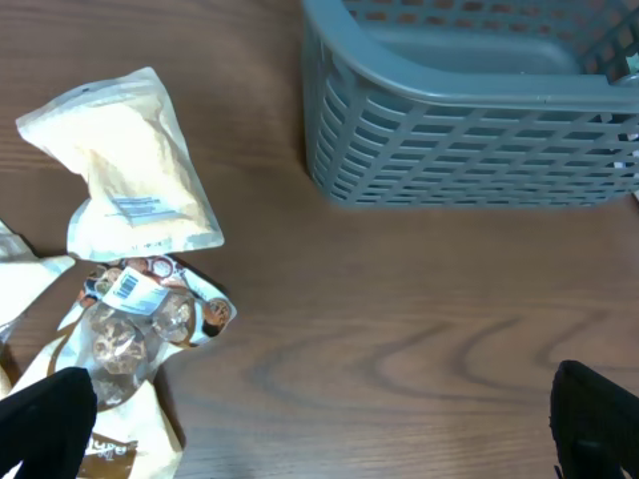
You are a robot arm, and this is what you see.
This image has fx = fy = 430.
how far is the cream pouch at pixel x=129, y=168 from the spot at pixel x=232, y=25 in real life about 23.1 cm
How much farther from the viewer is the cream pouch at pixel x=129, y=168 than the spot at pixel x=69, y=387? about 34.2 cm
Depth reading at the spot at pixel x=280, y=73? about 51.9 cm
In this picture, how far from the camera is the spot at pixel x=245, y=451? about 39.6 cm
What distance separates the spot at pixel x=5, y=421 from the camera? about 6.7 cm
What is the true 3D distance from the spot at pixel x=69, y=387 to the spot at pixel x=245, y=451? about 35.4 cm
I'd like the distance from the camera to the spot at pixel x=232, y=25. about 52.6 cm
